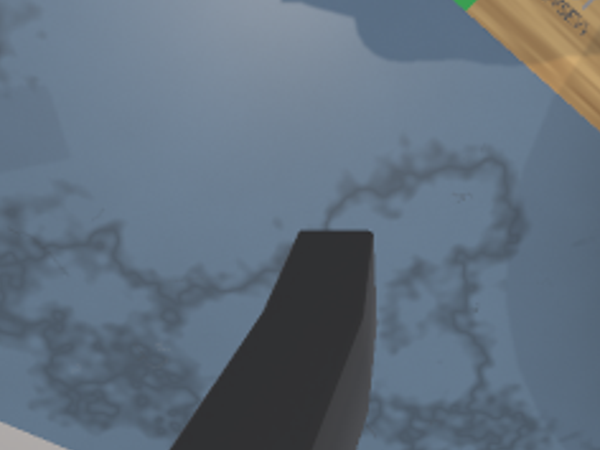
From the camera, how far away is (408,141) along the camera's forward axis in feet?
0.65

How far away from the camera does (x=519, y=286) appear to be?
0.718 feet

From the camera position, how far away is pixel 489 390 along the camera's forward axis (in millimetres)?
237

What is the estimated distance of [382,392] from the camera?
239 mm

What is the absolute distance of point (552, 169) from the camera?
201 mm

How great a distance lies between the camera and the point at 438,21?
18.4cm

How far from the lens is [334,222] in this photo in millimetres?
212

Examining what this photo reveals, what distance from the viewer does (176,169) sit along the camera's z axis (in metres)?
0.21
